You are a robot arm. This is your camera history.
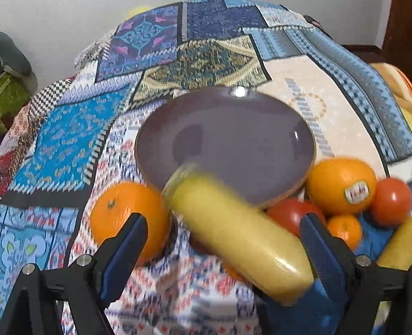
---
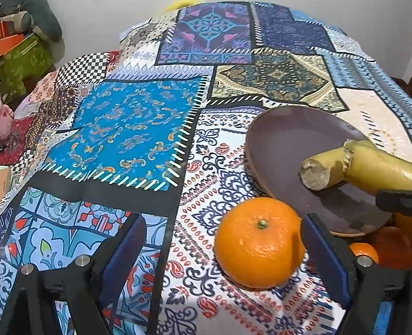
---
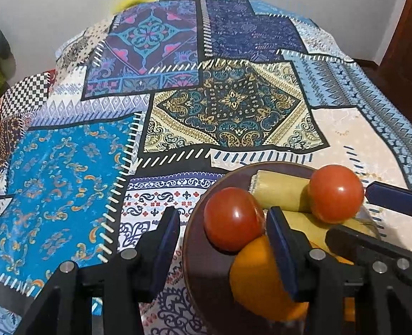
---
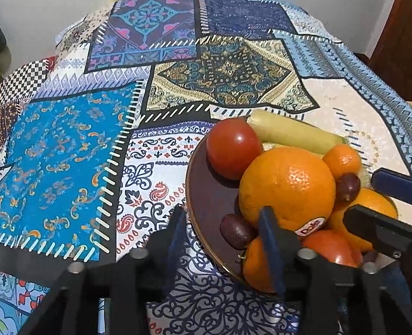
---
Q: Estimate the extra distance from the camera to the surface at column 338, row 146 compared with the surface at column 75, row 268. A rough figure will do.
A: 7cm.
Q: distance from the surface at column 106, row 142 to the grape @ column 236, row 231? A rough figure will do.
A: 16cm.
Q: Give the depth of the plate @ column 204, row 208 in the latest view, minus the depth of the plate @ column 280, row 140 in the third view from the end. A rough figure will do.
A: -8cm.
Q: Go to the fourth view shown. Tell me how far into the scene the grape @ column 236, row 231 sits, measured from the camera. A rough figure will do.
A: 14cm.
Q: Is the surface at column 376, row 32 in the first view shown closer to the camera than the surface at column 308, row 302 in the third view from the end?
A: No.
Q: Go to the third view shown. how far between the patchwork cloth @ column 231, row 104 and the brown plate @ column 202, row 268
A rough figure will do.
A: 22cm.
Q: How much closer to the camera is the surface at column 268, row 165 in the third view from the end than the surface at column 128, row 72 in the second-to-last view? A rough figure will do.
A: 11cm.
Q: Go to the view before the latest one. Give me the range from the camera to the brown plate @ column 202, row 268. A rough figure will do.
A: 15cm.
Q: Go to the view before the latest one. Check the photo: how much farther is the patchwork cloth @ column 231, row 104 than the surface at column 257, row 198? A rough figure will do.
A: 12cm.
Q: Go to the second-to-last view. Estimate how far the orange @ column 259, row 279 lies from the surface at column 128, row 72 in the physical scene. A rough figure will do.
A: 35cm.
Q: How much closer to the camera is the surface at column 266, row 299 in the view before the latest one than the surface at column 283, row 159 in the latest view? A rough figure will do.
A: 2cm.
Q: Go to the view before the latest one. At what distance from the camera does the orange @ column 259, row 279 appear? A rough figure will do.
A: 11cm.
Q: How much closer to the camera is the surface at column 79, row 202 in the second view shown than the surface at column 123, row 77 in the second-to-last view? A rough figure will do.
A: 12cm.
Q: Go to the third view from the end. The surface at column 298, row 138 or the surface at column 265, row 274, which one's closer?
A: The surface at column 265, row 274.
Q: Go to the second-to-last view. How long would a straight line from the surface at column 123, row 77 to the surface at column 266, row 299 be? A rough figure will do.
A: 35cm.
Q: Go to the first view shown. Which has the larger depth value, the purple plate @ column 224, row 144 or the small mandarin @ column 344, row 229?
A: The purple plate.
